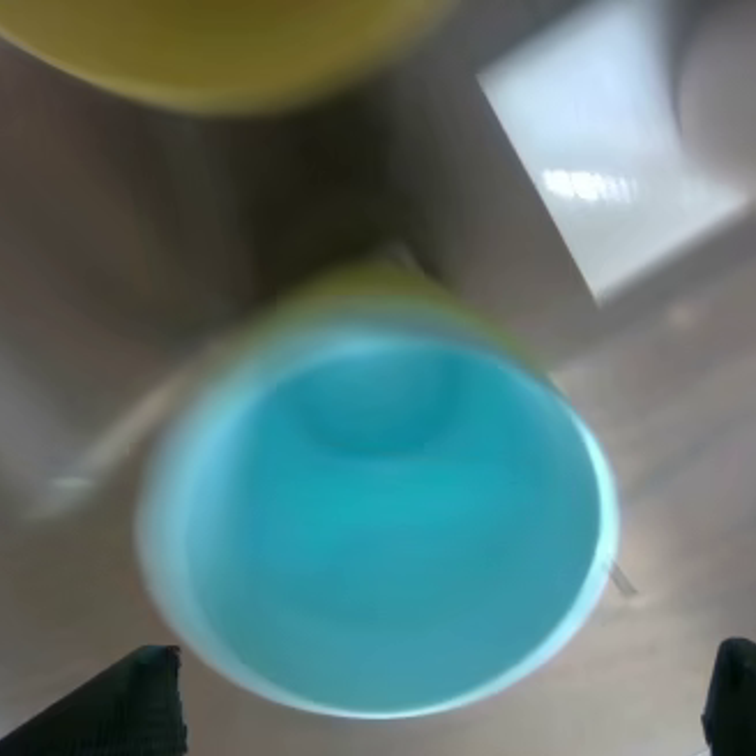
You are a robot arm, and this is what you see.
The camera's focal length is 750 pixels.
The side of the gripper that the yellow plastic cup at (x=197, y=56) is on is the left.
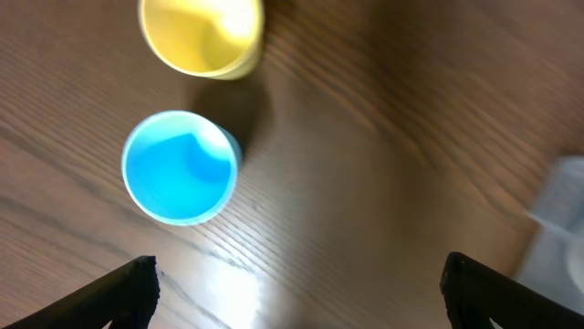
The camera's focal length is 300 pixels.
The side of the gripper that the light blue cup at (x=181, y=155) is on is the left.
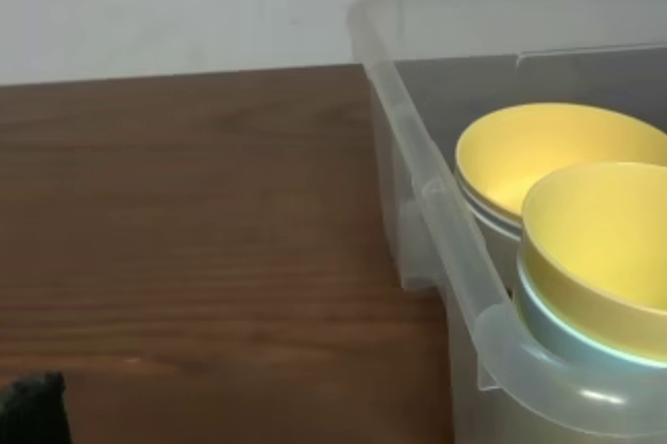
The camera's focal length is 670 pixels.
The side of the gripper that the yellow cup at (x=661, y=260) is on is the right.
